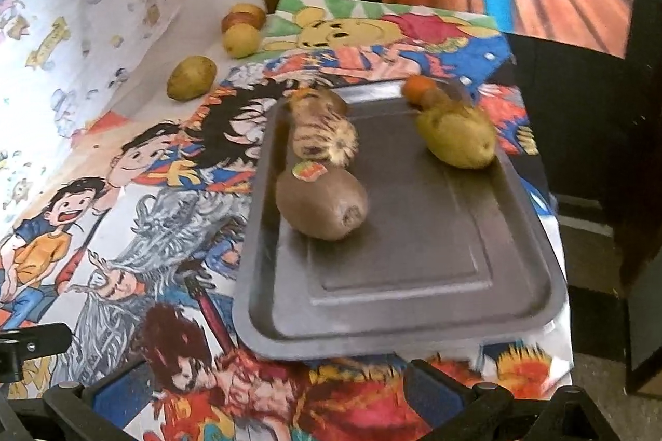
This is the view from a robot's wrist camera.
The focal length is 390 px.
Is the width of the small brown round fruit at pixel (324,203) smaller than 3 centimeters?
No.

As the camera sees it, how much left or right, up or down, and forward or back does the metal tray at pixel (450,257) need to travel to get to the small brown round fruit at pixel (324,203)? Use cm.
Left by 8.2 centimeters, then up by 3.3 centimeters, then forward by 0.2 centimeters.

